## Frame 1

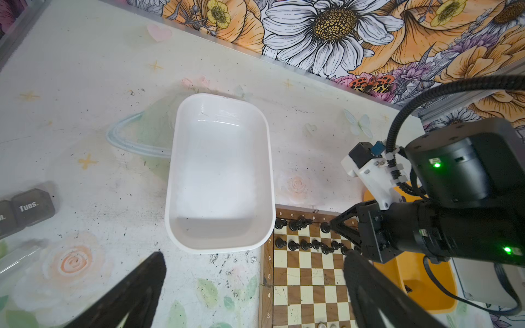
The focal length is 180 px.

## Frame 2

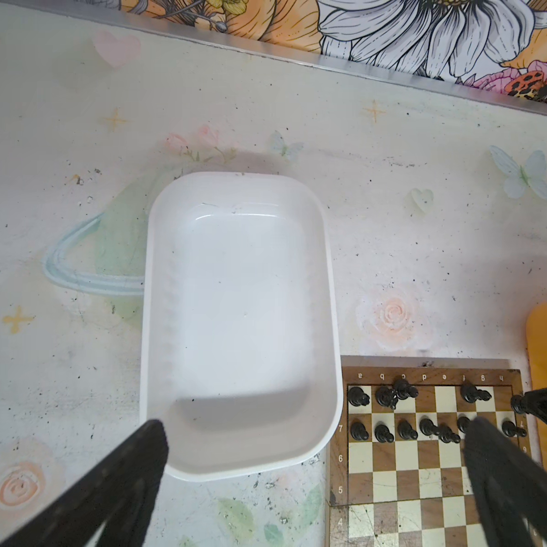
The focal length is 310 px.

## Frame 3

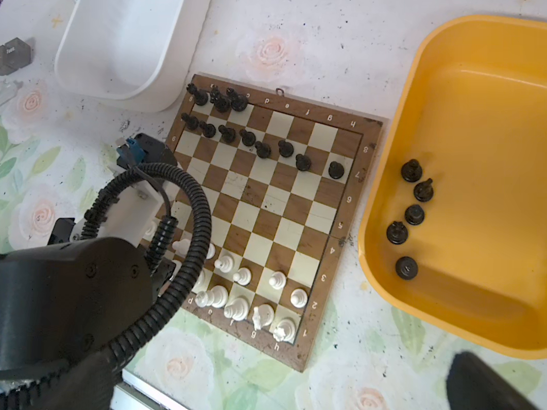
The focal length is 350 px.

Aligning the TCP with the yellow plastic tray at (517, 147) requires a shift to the right.
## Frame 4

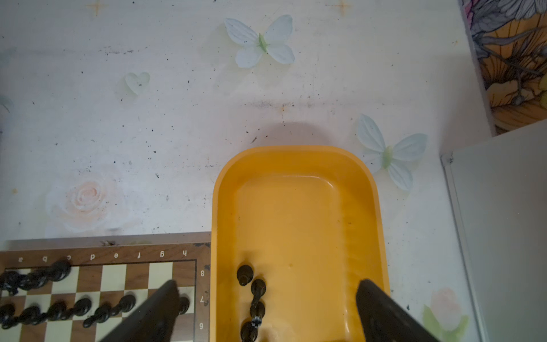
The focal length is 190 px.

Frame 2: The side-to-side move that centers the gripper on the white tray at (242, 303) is 0.078 m left.
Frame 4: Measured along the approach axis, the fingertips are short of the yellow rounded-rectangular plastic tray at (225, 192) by 0.112 m.
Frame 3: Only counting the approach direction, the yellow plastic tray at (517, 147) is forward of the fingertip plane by 0.236 m.
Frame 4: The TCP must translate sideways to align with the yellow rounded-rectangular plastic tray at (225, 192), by 0.043 m left.
